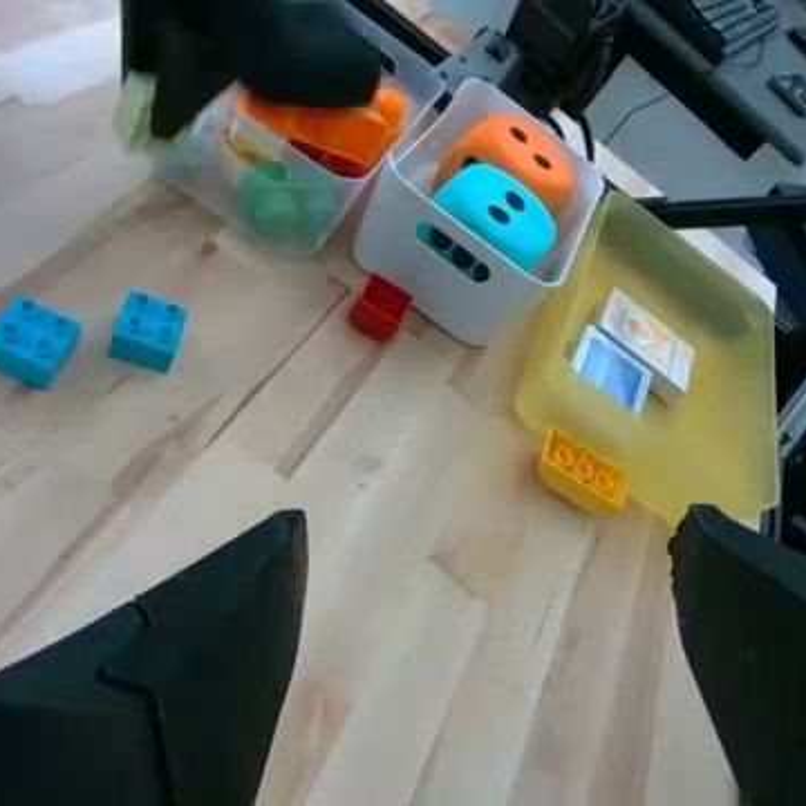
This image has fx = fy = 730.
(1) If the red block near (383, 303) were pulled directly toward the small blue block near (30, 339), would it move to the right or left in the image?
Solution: left
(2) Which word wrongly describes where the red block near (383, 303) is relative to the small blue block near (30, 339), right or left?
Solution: left
